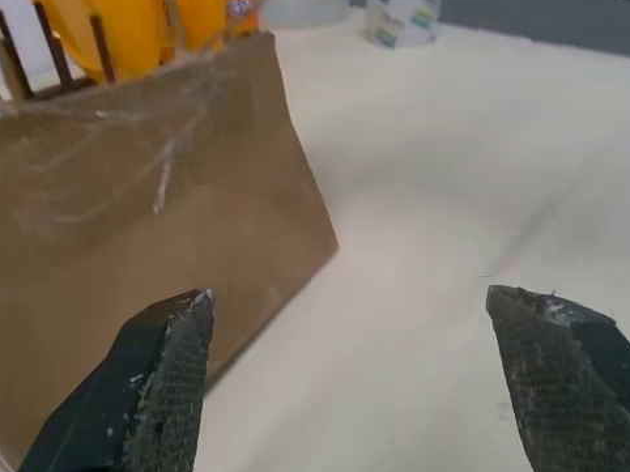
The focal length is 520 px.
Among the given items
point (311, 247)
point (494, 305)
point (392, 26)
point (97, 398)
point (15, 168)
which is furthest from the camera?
point (392, 26)

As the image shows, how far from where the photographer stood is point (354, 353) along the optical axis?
242 millimetres

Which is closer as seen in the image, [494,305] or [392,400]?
[494,305]

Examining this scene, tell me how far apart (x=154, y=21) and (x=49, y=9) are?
12.7 centimetres

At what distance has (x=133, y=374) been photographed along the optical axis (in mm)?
68

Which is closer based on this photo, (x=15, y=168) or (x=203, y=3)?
(x=15, y=168)

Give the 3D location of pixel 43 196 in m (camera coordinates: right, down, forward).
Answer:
(-0.096, -0.014, 0.182)

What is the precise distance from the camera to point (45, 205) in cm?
18.2

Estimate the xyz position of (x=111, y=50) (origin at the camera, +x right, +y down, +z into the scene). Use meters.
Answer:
(-0.168, -0.154, 0.430)

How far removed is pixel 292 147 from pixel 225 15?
0.237m

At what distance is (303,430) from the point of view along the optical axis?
0.682 ft

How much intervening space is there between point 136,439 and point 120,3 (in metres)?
0.411

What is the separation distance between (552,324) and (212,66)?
0.649 feet

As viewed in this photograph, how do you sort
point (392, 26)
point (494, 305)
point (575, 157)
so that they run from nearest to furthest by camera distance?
point (494, 305) → point (575, 157) → point (392, 26)

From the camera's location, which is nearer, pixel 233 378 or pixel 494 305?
pixel 494 305

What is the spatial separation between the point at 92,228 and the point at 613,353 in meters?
0.180

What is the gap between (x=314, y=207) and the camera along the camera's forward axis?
29.1 cm

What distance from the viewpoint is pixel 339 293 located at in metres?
0.277

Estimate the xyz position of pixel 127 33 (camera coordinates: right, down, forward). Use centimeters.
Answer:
(-14.9, -16.1, 41.3)

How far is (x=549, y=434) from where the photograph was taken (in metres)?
0.078

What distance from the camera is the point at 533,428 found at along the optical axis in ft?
0.273

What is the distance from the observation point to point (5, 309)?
172mm

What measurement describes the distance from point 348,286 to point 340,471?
4.31 inches
